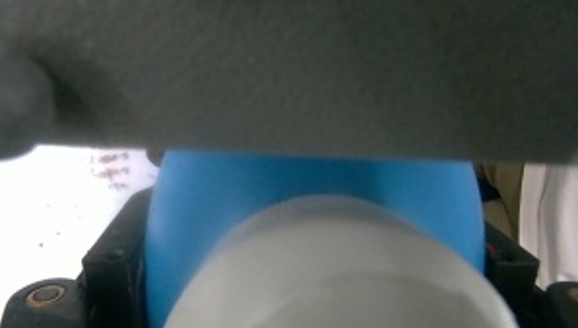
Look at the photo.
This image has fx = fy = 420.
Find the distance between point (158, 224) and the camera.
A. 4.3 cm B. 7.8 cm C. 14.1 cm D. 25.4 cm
B
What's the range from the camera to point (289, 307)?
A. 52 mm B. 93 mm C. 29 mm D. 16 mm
A
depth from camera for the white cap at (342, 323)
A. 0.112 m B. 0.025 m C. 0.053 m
C
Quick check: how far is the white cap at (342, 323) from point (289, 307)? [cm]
0.7 cm
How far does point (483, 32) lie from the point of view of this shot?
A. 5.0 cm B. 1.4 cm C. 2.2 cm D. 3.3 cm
A
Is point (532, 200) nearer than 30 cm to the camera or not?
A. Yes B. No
B
